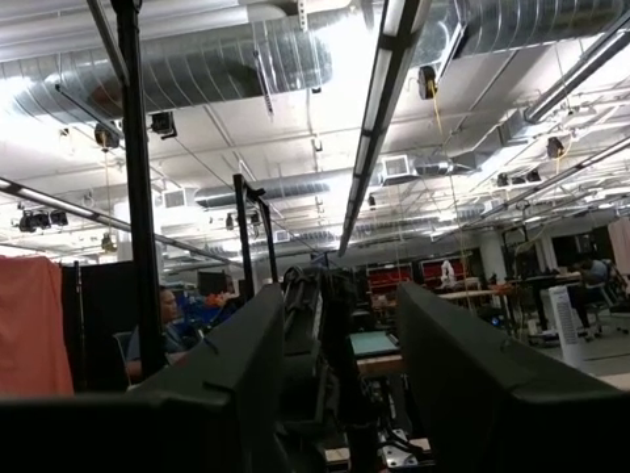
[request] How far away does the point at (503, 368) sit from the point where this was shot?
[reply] 6.6 cm
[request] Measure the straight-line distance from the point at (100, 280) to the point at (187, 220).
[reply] 190.2 cm
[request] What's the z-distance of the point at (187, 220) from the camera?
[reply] 543.0 cm
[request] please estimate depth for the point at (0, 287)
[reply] 304.1 cm
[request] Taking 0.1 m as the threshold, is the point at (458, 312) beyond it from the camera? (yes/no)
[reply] No
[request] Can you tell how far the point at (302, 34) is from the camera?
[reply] 240.6 cm
